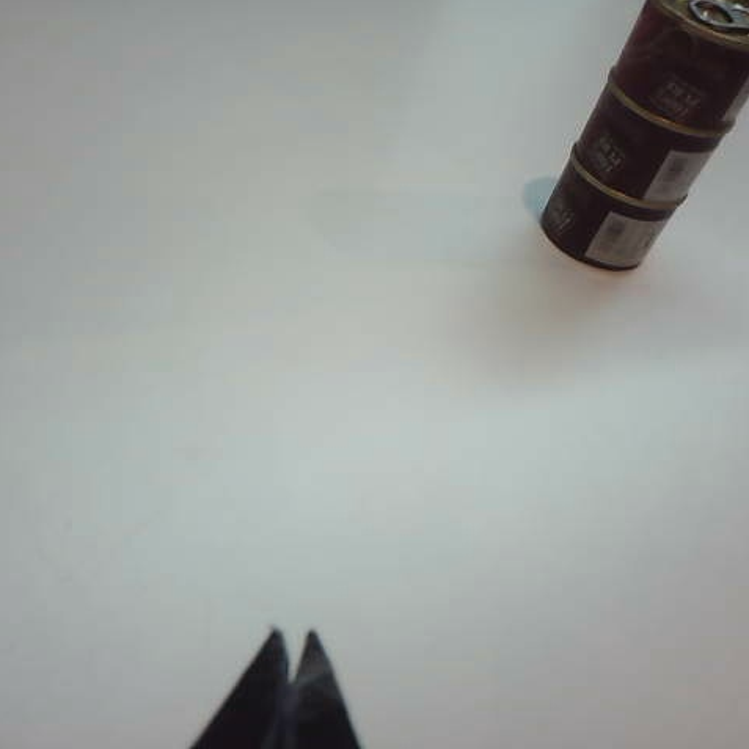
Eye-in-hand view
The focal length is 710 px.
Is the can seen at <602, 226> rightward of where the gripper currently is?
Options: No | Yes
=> Yes
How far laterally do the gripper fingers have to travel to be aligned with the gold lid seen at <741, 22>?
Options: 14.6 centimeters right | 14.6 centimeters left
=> 14.6 centimeters right
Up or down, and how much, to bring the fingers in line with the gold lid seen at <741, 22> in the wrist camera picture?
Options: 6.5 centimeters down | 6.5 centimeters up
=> 6.5 centimeters up
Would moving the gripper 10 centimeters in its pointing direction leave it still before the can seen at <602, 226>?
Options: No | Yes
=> Yes
